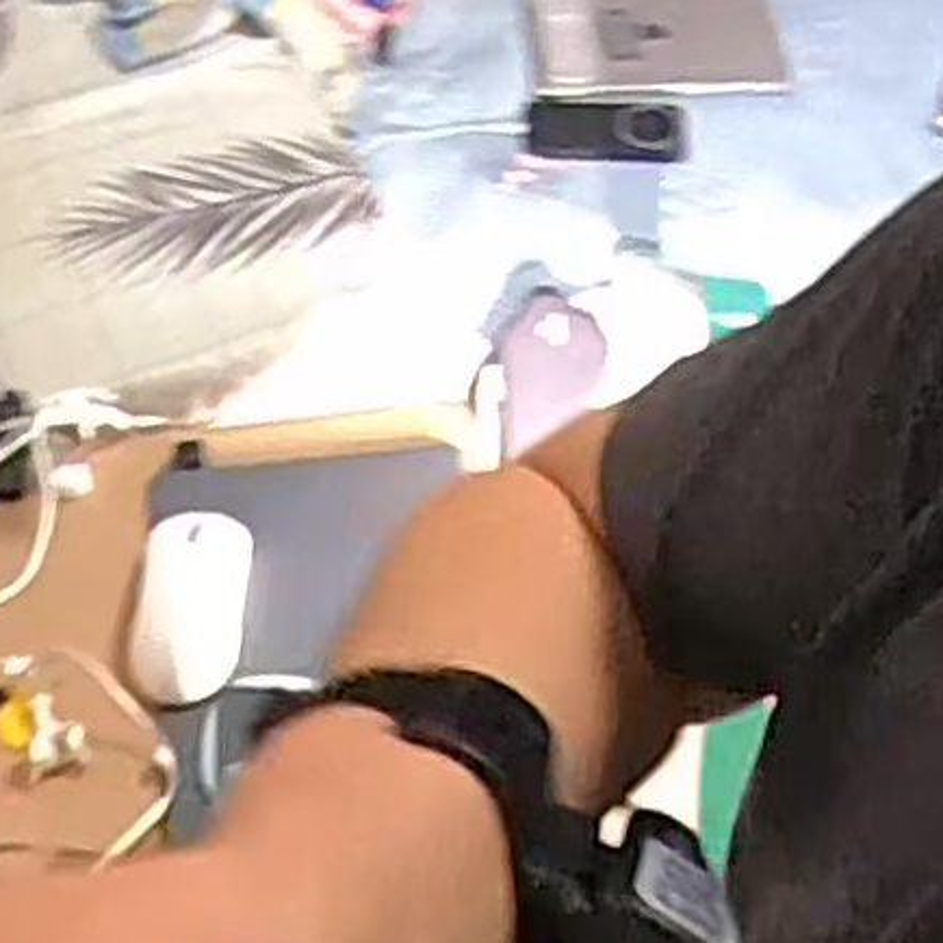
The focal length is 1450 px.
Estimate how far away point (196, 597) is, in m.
0.867
